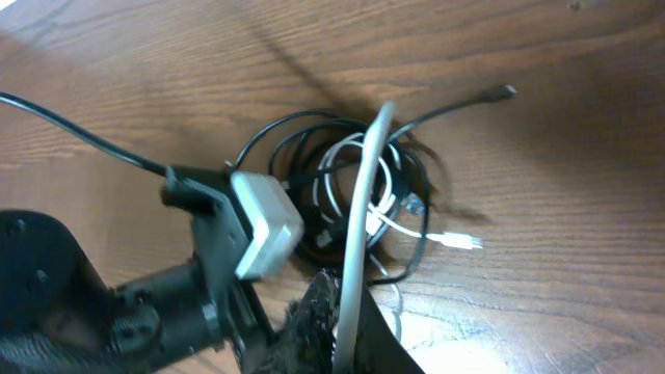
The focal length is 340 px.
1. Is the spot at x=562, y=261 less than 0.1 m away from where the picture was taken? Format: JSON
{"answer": false}
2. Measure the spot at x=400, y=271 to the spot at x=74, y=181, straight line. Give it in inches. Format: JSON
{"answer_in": 19}
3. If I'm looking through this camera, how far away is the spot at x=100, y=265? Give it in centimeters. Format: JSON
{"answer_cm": 43}
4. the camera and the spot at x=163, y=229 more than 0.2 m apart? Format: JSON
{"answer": true}
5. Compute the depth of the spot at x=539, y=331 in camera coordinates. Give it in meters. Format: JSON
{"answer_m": 0.22}
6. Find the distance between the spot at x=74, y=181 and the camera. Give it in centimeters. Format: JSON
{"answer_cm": 48}
